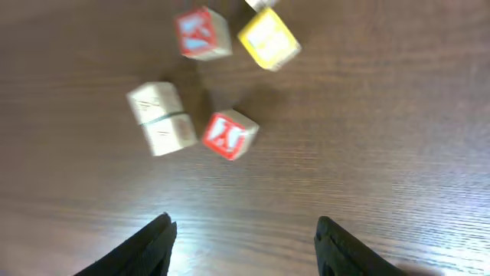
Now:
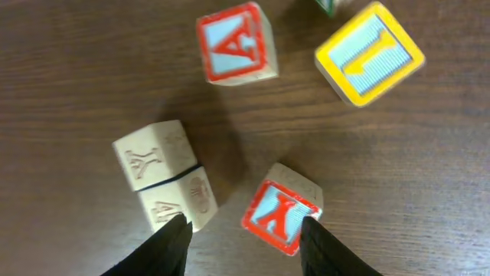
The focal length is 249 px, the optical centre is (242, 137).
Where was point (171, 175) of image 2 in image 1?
[165, 114]
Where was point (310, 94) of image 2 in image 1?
[250, 64]
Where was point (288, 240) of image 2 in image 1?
[229, 150]
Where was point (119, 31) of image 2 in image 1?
[133, 23]
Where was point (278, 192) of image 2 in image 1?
[223, 120]
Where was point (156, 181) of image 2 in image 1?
[156, 117]
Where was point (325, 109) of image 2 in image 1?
[259, 73]
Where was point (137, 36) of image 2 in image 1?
[144, 27]
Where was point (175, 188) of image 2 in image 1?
[168, 123]
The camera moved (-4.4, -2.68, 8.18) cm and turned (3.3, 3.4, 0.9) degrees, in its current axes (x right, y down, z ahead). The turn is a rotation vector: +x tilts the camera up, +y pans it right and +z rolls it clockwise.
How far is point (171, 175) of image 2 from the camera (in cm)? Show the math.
In image 1: (165, 114)
Lens distortion: small
Without the rotation = (165, 114) rotated by (-3.3, -3.4, -0.9) degrees = (149, 129)
Parallax in y = 129 − 175 = -46 px
Pixels from centre = 129 − 137 = -8 px
Depth = (focal length × move down − pixels from centre × move ahead) ÷ parallax = (249 × (-2.68) − (-8) × 8.18) ÷ (-46) = (-667.32 − (-65.44)) ÷ (-46) = -601.88 ÷ (-46) = 13.1 cm
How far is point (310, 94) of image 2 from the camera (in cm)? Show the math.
In image 1: (250, 64)
Lens distortion: small
Without the rotation = (250, 64) rotated by (-3.3, -3.4, -0.9) degrees = (234, 79)
Parallax in x = 234 − 310 = -76 px
Pixels from centre = 234 − 242 = -8 px
Depth = (focal length × move right − pixels from centre × move ahead) ÷ parallax = (249 × (-4.4) − (-8) × 8.18) ÷ (-76) = (-1095.6 − (-65.44)) ÷ (-76) = -1030.16 ÷ (-76) = 13.6 cm
